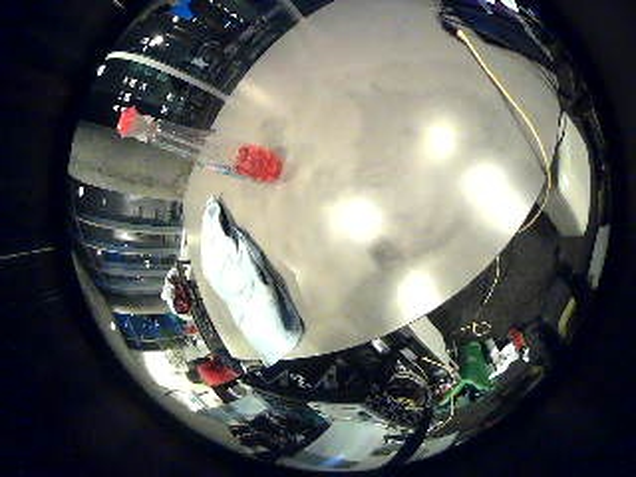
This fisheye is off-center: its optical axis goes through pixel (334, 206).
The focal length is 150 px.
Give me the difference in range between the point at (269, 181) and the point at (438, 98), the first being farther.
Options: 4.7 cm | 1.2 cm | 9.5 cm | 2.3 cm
9.5 cm

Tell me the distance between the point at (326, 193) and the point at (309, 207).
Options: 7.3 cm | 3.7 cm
3.7 cm

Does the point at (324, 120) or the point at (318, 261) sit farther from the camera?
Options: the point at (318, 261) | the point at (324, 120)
the point at (324, 120)

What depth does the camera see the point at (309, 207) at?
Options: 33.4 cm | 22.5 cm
22.5 cm

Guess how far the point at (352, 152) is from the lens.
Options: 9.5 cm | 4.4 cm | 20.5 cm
20.5 cm

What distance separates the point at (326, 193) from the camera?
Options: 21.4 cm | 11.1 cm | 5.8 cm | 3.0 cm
21.4 cm

